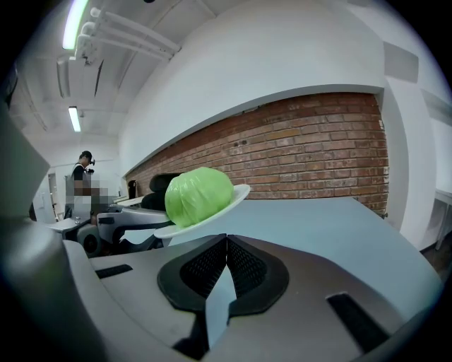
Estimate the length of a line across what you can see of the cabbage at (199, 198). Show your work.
True size ≈ 5.4 cm
Edge pixels: (186, 172), (209, 218)
Size in the image = √((209 - 186)² + (218 - 172)²) = 51 px
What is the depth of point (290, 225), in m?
0.371
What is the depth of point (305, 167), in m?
0.574
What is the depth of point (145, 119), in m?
1.311
